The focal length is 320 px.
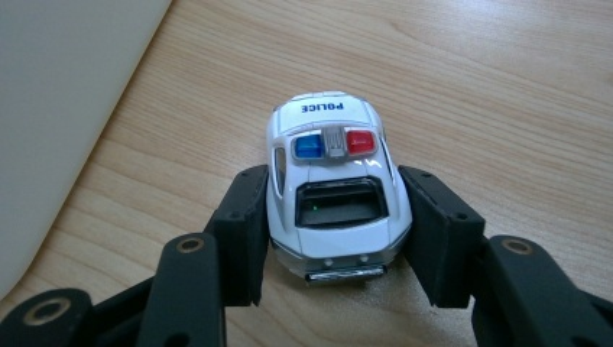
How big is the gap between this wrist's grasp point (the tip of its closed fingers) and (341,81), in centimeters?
5.2

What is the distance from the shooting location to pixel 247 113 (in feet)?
0.44

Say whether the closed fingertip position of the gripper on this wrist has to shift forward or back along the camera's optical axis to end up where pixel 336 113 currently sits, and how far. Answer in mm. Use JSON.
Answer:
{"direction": "back", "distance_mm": 23}

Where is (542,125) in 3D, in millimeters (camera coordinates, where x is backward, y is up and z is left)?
(-121, 19, -92)

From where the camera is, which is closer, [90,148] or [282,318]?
[282,318]

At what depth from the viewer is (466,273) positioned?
0.223 ft

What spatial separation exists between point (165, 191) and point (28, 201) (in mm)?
42

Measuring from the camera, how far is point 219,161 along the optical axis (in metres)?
0.12

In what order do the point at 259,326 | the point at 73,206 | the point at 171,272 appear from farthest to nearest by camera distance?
1. the point at 73,206
2. the point at 259,326
3. the point at 171,272

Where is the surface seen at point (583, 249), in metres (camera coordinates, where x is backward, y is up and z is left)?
(-0.102, -0.025, -0.091)

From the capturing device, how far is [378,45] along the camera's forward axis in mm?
142

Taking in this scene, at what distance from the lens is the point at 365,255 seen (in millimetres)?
72

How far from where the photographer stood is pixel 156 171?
125mm

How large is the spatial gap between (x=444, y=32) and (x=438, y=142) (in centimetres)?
5.8

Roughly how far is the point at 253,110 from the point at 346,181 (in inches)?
2.78

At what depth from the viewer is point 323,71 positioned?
0.455 feet

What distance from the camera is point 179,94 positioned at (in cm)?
14.0

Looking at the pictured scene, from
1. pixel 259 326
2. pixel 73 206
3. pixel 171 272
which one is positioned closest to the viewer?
pixel 171 272

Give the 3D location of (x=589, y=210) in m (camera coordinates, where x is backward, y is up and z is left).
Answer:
(-0.107, -0.013, -0.097)

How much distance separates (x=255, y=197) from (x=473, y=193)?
0.08 metres

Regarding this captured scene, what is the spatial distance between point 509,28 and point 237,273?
6.13 inches

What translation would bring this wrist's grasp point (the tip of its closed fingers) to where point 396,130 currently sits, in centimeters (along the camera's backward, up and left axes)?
(-1.2, 2.3, -2.7)

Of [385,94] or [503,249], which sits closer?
[503,249]

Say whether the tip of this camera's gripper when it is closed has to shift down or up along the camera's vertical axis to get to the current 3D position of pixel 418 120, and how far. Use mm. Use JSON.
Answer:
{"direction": "up", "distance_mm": 27}

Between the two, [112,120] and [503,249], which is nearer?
[503,249]

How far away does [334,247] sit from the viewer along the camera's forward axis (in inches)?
2.84
